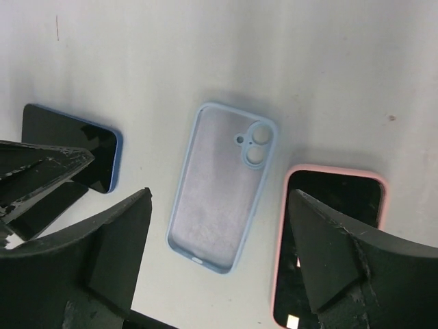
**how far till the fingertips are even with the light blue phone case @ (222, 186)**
6cm.

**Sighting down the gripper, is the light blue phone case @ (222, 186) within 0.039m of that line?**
No.

